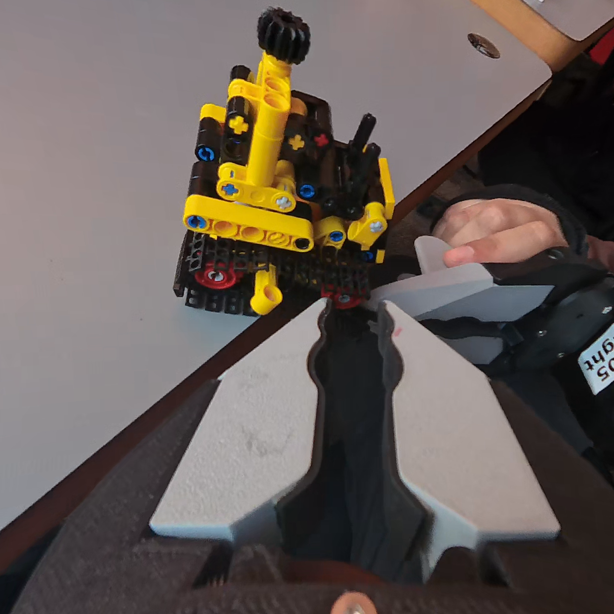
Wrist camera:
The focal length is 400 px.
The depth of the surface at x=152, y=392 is 0.131 metres.
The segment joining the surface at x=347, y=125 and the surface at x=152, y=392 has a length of 0.187 metres.
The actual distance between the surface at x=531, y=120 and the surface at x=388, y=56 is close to 0.869 metres.
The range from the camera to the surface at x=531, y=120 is 0.958 metres.
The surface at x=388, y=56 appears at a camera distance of 0.302 metres.
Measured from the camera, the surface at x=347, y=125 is 0.241 metres away.
